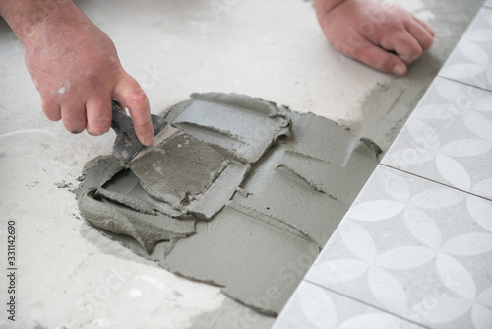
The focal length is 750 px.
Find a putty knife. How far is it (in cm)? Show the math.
Position in the image: (167, 160)
Opposite edges: (111, 127), (211, 183)
Span in pixels = √((211 - 111)² + (183 - 127)²) = 115 px
Real span ≈ 14.0 cm
Distance = focal length × real span / span in pixels = 750 × 14.0 / 115 = 91.3 cm
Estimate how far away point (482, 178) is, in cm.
92.1
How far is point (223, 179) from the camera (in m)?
0.918
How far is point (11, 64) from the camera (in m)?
1.116
